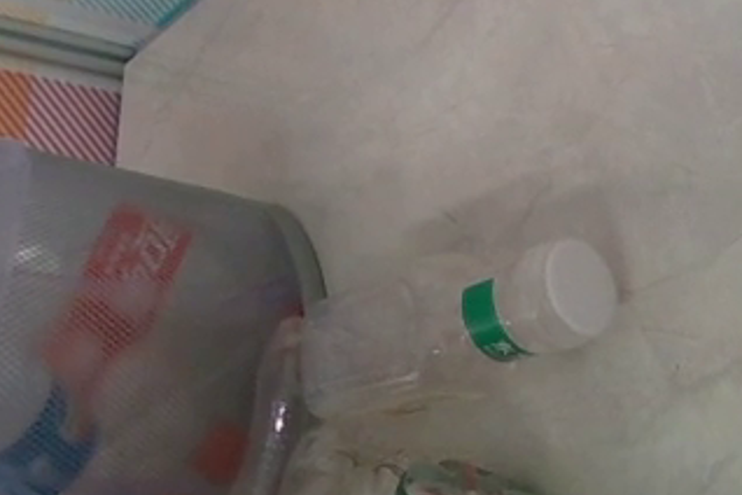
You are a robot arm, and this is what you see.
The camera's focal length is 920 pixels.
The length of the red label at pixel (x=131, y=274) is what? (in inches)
around 4.0 in
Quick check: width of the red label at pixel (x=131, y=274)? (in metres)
around 0.041 m
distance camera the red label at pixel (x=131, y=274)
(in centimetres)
around 47.5 cm
